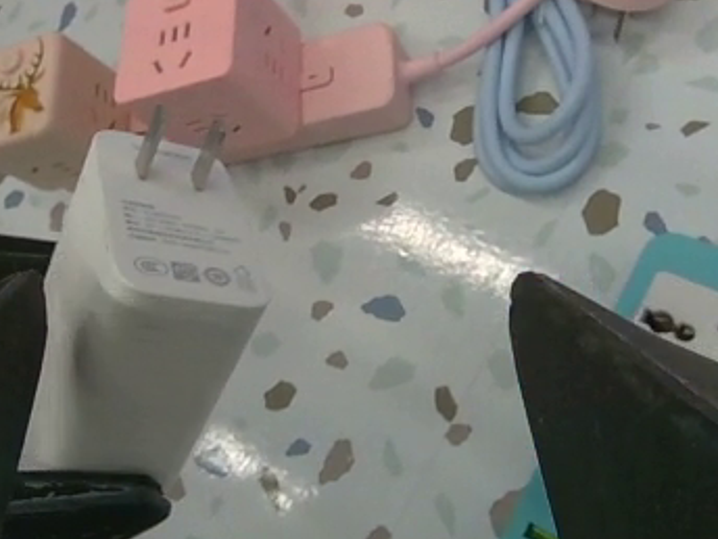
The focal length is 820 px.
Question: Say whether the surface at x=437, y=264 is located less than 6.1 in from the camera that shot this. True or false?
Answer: False

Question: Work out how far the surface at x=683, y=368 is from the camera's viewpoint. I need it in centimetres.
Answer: 10.3 cm

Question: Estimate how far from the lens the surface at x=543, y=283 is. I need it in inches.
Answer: 5.5 in

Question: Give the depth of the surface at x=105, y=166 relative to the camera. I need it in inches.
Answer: 6.4 in

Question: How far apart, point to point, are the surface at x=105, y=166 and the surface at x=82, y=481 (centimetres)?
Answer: 6.3 cm

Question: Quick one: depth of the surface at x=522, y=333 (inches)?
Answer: 5.8 in

